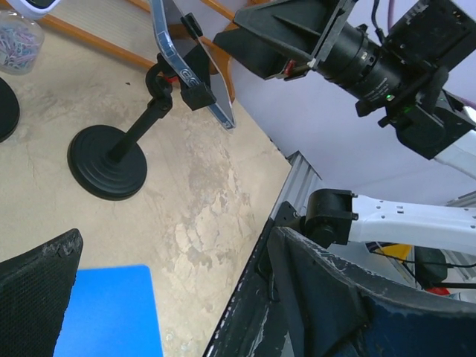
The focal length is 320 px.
Counting only the direction the gripper points, the tall stand at pixel (106, 158) is ahead of the jaw tips by 23 cm.
To bring the tool in line with the tall stand at pixel (106, 158), nudge it left.
